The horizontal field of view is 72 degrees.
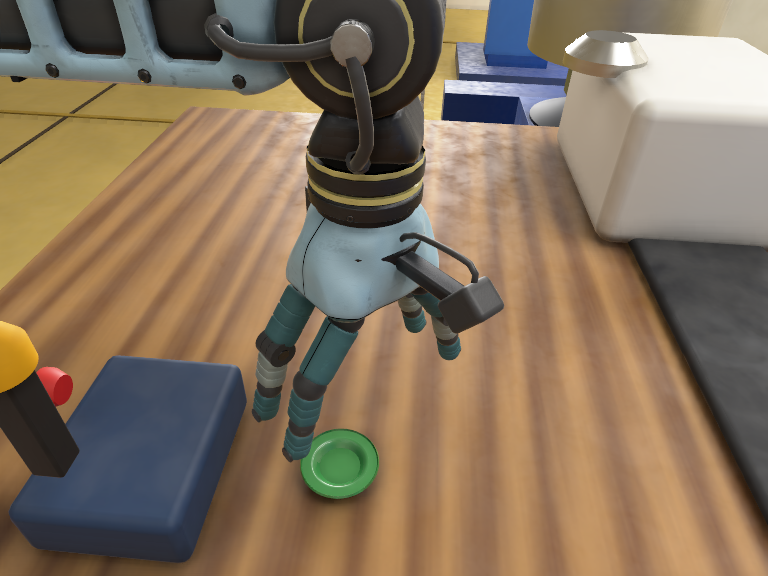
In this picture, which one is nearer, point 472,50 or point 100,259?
point 100,259

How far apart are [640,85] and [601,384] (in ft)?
1.127

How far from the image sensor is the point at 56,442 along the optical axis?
274 millimetres

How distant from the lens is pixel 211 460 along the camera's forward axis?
1.223 feet

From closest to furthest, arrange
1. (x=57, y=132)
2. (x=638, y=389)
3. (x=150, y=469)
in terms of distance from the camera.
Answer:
1. (x=150, y=469)
2. (x=638, y=389)
3. (x=57, y=132)

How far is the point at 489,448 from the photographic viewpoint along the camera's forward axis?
0.428 meters

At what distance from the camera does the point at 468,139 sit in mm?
907

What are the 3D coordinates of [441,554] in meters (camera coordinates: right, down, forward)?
(0.039, 0.181, 0.361)

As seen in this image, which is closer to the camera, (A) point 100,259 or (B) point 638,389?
(B) point 638,389

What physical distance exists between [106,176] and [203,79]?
107.91 inches

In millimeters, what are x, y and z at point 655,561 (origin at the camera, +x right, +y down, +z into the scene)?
(184, 186, 361)

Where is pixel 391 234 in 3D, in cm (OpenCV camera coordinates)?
(0.4, -2.7, 26.5)

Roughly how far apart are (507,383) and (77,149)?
9.960 feet

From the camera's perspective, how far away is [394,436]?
0.434 meters

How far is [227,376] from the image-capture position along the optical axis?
41.4cm

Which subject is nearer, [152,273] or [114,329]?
[114,329]

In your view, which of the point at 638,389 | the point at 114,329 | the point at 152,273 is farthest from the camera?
the point at 152,273

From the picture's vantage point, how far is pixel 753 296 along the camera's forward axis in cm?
56.5

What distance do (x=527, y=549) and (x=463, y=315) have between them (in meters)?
0.217

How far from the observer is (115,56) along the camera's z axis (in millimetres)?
226

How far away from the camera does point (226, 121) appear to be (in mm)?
941

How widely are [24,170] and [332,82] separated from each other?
3029 millimetres

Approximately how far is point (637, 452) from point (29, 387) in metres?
0.420
